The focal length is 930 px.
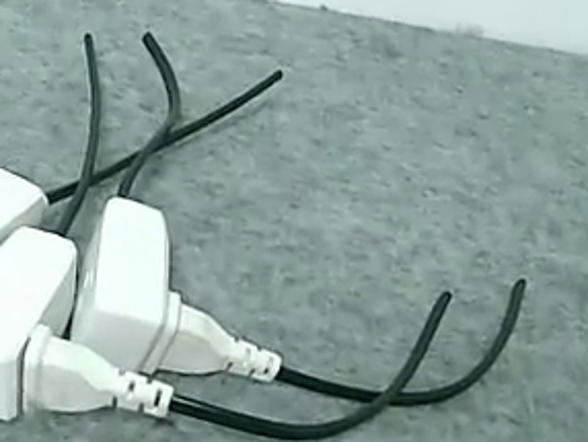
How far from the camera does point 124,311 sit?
210mm

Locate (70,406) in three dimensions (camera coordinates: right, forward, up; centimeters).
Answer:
(-5.0, 20.3, -4.2)

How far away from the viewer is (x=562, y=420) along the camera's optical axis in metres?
0.243

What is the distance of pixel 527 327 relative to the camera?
26.4cm

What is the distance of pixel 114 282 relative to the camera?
215 millimetres

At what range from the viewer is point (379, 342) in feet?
0.823

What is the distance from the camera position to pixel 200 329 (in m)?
0.218

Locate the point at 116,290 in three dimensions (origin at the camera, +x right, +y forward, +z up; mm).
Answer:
(-41, 214, -16)

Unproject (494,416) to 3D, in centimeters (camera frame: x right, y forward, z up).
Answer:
(5.0, 23.8, -4.9)

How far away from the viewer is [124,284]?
0.216 m

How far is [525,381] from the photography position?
24.9 centimetres

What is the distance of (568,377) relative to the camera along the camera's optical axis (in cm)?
25.4
